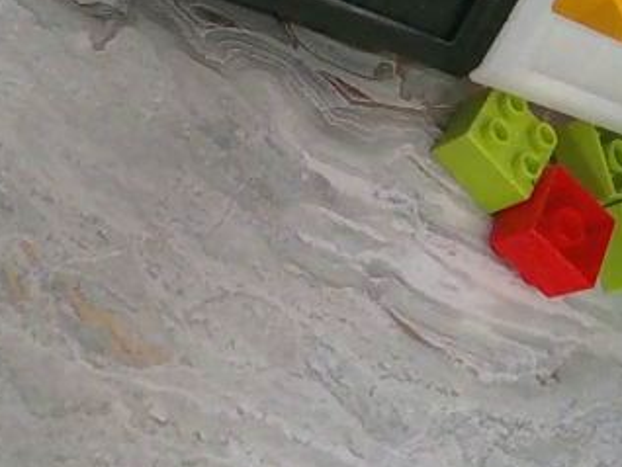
Prompt: If one arm comes in from the left edge of the photo and another from the right, which arm is farther from the red lego at <552, 237>, right or left?
a. right
b. left
Response: b

Prompt: Which vertical rule-of-thirds line is the lime brick at <495, 149> nearer to: right or left?
a. left
b. right
Response: b

Prompt: If the robot grabbed at the view's centre and missed the red lego at <552, 237>, on which side of the red lego at <552, 237> did that attempt land, right or left?
a. left
b. right
Response: a

Prompt: In pixel coordinates with the origin at the top-left and y increasing downward, which has the larger y value: the lime brick at <495, 149> or the red lego at <552, 237>?
a. the lime brick
b. the red lego
Response: b

